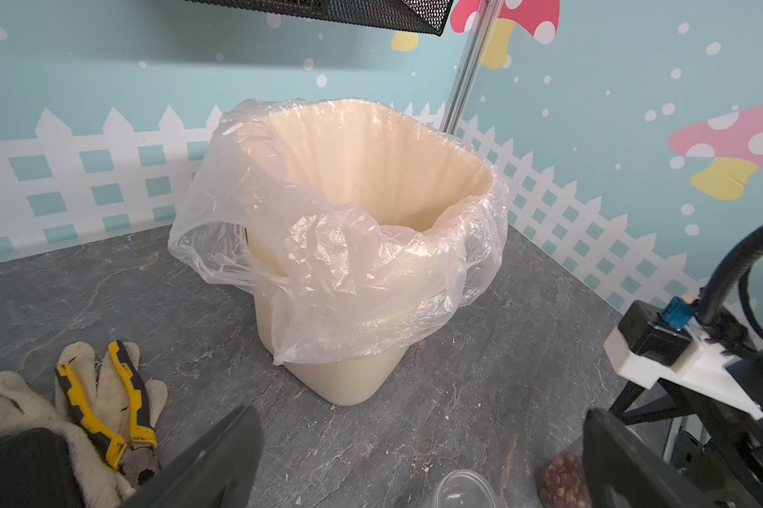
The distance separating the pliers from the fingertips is 13.6 inches.
